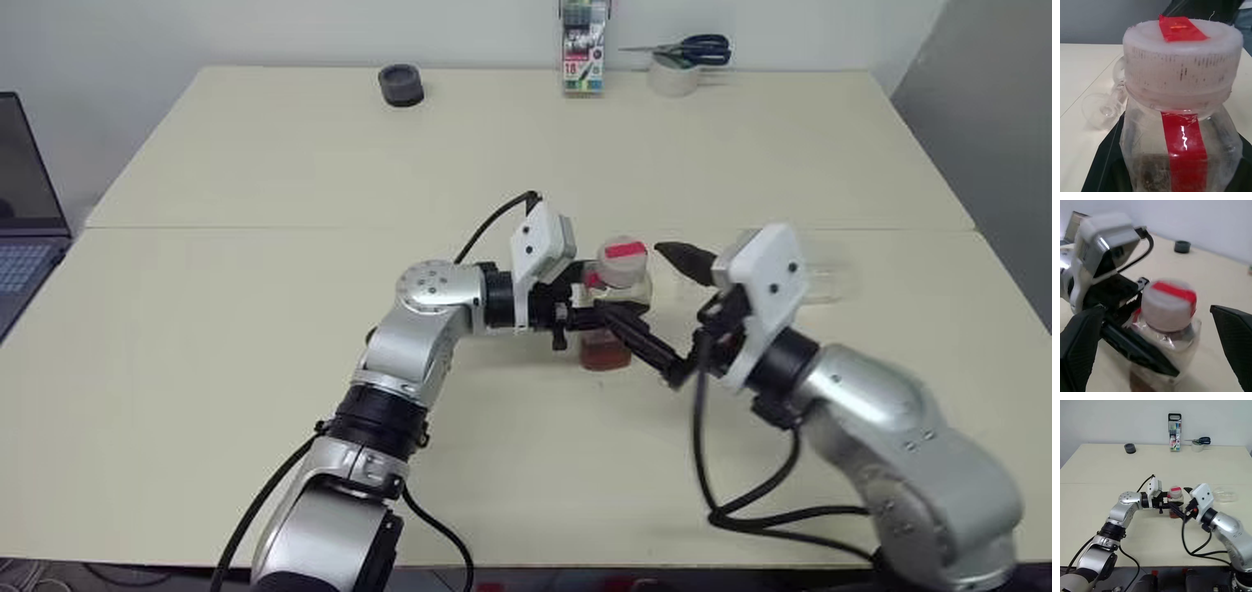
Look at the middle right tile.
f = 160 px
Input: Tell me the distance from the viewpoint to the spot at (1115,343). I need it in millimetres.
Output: 129 mm
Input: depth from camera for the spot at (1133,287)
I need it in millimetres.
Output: 177 mm
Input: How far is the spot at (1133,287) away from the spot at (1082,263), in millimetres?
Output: 60 mm
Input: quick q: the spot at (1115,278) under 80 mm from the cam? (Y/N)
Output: N
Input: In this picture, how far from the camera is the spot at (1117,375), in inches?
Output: 9.1 in
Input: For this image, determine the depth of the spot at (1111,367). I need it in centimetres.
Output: 24.2 cm
